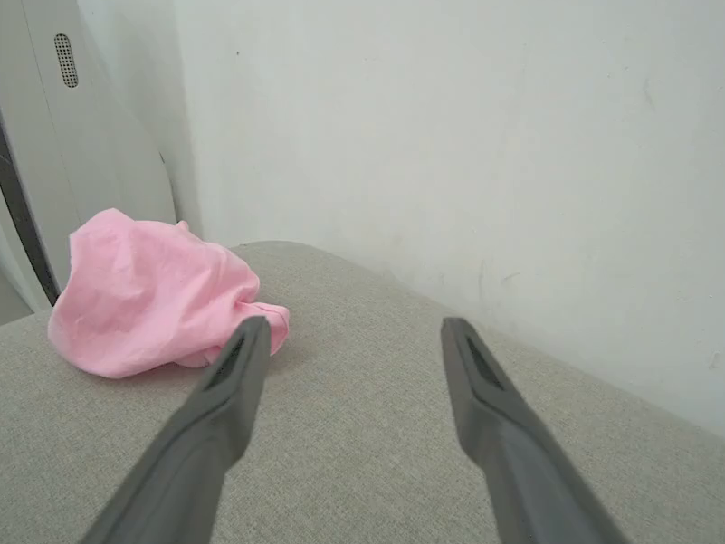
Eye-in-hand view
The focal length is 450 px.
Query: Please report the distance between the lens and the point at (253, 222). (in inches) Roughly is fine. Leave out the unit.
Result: 36
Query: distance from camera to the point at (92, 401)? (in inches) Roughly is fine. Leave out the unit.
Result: 12
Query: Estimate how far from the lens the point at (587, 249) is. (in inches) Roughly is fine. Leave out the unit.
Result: 19
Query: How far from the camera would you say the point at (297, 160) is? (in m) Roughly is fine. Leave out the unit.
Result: 0.76
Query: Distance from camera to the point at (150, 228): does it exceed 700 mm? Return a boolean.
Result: false
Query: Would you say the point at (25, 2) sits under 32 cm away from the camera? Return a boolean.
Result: false
